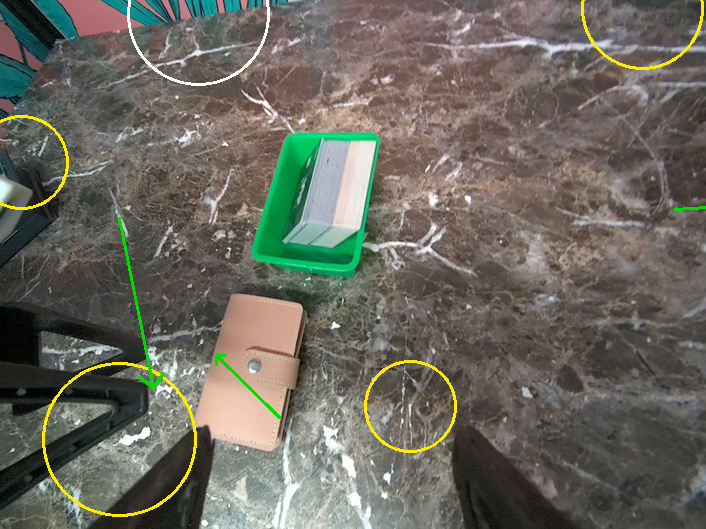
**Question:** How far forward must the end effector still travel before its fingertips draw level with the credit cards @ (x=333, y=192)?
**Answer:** 7.8 inches or so.

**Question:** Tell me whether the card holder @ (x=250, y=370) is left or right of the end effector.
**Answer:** left

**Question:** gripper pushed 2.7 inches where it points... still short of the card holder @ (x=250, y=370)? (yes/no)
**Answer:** yes

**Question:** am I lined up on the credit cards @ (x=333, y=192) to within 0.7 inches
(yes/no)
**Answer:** no

